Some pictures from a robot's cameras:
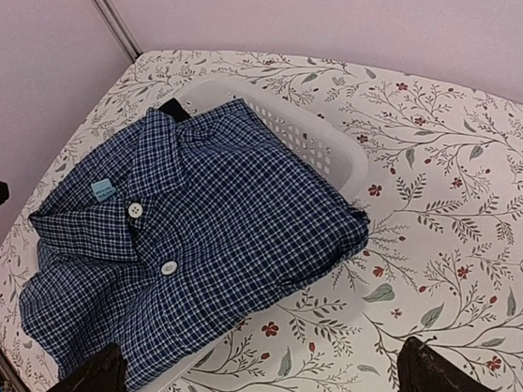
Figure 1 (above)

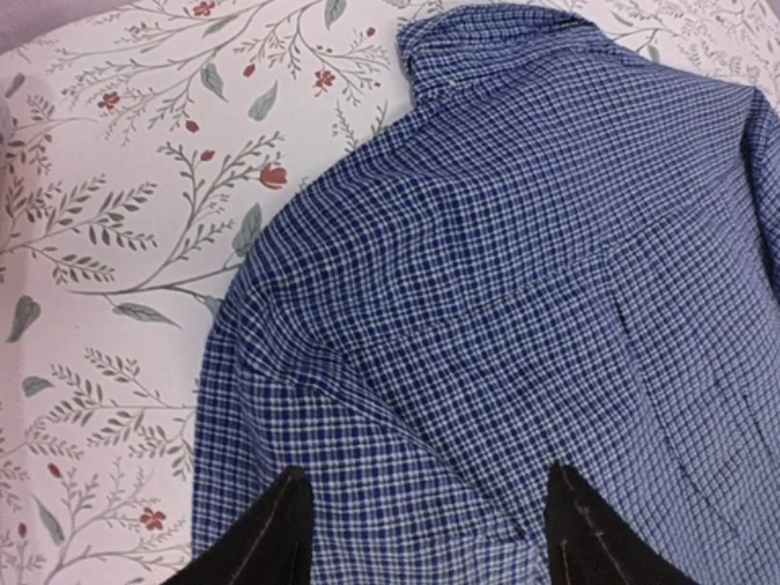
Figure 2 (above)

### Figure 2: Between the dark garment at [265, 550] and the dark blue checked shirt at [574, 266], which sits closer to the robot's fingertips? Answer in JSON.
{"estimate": "dark garment"}

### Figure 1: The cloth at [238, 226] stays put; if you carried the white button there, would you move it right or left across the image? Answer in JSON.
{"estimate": "right"}

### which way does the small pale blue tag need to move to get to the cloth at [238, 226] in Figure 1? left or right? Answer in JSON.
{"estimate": "right"}

